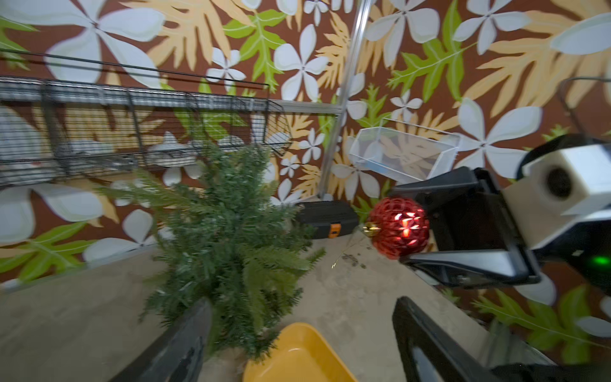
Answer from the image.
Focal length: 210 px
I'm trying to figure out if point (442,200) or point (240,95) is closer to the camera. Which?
Point (442,200).
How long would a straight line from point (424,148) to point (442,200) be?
53.7 centimeters.
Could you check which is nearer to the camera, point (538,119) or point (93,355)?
Point (93,355).
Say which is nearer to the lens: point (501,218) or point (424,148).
Point (501,218).
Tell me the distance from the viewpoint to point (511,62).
50.1 centimeters.
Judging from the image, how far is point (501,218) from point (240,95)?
62.1 centimeters.
